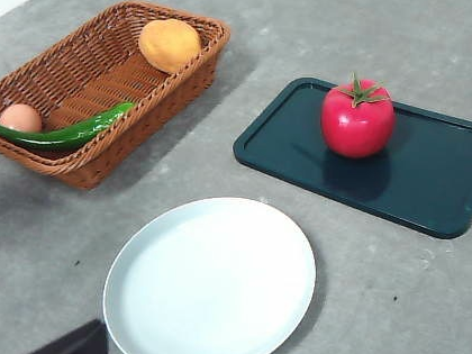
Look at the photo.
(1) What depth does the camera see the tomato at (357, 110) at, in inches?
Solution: 19.6 inches
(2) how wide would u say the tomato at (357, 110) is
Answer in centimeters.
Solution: 7.5 centimeters
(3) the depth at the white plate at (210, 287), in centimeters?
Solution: 45.3 centimeters
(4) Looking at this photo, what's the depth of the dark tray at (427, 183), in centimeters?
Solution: 51.1 centimeters
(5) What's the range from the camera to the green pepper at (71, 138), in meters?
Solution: 0.553 meters
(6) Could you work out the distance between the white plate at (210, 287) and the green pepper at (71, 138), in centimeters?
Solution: 24.4 centimeters
